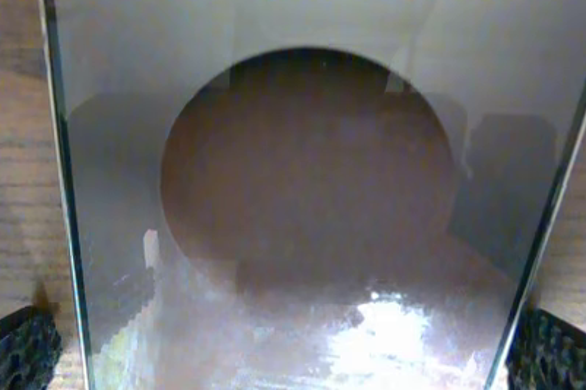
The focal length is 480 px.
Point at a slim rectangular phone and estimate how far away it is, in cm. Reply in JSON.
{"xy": [326, 63], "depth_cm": 6.6}
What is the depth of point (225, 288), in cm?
8.1
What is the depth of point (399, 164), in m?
0.072
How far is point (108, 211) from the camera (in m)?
0.076
